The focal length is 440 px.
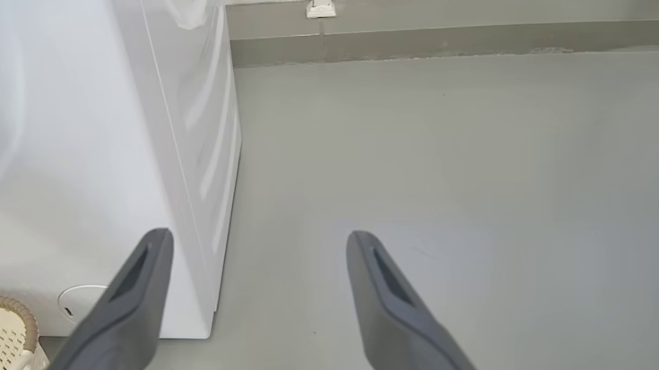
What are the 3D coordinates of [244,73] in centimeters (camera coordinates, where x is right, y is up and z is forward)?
(-19.2, 25.2, 97.8)

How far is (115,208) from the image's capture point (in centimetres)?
34.1

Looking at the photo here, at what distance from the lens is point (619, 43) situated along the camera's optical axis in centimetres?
103.0

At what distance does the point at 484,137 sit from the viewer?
2.616ft

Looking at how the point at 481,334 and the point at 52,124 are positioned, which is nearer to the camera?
the point at 52,124

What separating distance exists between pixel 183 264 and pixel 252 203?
0.946ft

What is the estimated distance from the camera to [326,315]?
54.2cm

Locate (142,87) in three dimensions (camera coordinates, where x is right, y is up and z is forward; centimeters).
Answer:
(-12.6, 6.6, 28.0)

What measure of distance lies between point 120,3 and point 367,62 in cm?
80.1

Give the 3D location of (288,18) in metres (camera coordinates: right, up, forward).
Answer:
(-0.095, 0.387, 1.011)

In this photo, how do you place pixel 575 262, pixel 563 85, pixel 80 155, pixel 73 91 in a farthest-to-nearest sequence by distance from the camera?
pixel 563 85
pixel 575 262
pixel 80 155
pixel 73 91

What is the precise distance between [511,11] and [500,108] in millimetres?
312

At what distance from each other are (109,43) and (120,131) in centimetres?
6.7

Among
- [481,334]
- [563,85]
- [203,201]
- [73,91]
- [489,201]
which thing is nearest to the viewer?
[73,91]

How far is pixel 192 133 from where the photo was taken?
412 millimetres

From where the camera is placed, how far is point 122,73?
0.263m

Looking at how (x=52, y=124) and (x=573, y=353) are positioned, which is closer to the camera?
(x=52, y=124)

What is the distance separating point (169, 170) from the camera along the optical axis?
1.122ft

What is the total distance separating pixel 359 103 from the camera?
87.8 centimetres

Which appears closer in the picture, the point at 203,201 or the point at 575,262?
the point at 203,201

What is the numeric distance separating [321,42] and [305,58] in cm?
5.0

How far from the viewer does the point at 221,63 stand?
57.2 cm

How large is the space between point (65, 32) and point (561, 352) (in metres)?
0.562
